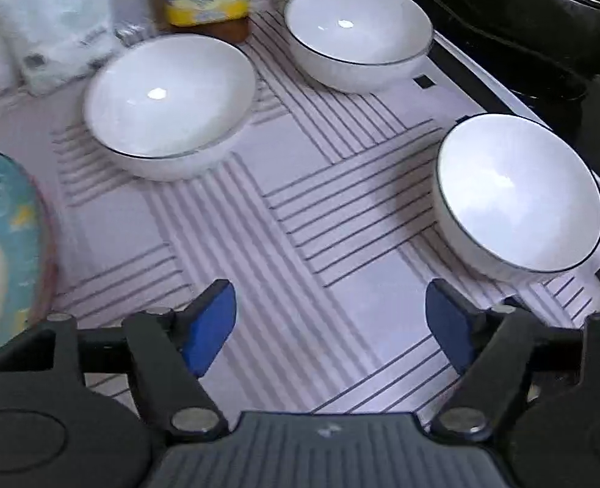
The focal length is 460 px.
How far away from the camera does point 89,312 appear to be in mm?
262

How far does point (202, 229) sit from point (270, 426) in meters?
0.239

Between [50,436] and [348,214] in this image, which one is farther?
[348,214]

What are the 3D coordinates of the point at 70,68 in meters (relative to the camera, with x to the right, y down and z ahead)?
(-0.194, -0.139, 0.331)

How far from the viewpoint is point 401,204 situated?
1.009 feet

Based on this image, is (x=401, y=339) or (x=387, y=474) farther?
(x=401, y=339)

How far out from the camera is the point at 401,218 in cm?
30.2

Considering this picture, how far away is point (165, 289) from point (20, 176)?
0.120m

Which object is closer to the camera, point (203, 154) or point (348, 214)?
point (203, 154)

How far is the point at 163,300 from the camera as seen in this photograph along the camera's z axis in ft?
0.881

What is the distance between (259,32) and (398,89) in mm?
142

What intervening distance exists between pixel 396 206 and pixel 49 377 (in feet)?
0.870

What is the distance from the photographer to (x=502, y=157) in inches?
11.19

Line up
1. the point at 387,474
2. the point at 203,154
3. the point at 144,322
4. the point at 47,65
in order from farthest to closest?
1. the point at 47,65
2. the point at 203,154
3. the point at 144,322
4. the point at 387,474

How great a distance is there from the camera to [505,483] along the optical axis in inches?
1.97

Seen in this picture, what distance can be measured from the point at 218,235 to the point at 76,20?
209mm

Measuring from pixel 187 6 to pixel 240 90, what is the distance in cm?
10.8

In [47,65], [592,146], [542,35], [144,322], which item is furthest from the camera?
[592,146]

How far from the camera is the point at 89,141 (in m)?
0.328

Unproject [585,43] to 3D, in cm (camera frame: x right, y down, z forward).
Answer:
(27.2, -18.3, 34.5)

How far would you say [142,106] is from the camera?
31.0 centimetres

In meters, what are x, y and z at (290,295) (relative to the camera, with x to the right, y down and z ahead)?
(-0.006, 0.031, 0.273)

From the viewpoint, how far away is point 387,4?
35.2 centimetres
